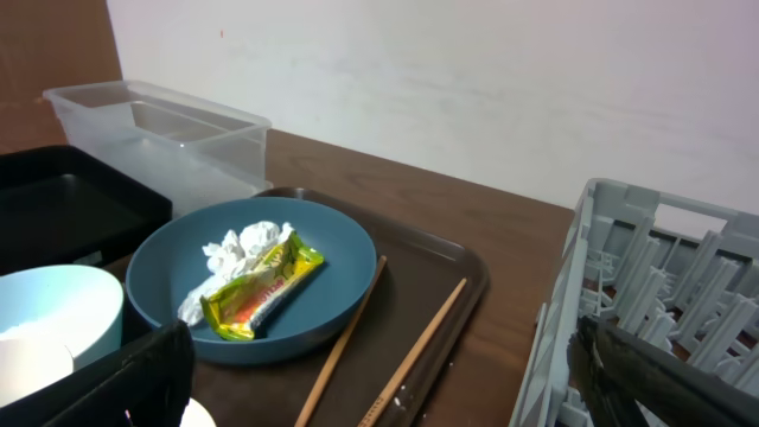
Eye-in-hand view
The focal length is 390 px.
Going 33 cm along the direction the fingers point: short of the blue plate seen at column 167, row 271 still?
No.
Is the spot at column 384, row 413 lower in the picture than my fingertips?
Yes.
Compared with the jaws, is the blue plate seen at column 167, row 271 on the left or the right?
Left.
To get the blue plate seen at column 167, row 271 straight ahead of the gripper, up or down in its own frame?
Down.
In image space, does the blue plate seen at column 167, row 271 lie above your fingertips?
Yes.
